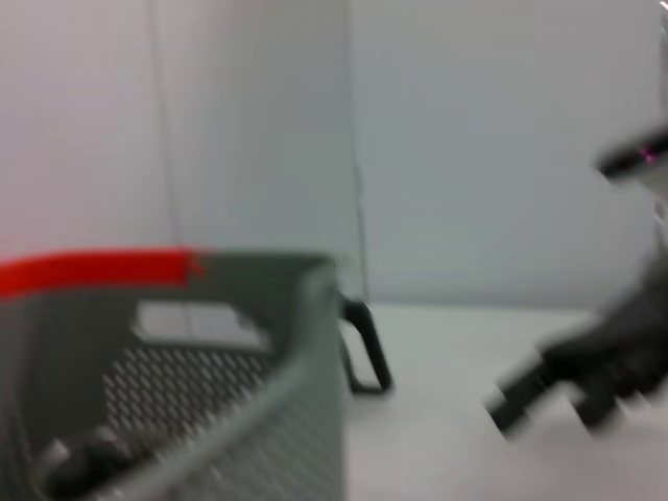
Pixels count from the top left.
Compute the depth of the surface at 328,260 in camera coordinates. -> Depth: 34.0 centimetres.
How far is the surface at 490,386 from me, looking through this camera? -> Roughly 60.1 centimetres from the viewpoint.
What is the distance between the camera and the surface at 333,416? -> Depth: 32.2 centimetres.
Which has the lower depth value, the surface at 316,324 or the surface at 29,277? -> The surface at 316,324 is nearer the lens.
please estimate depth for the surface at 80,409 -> Around 44.6 centimetres.
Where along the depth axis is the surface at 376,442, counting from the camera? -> That's 52.0 centimetres.
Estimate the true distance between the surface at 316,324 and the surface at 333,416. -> Straight line: 5.9 centimetres.
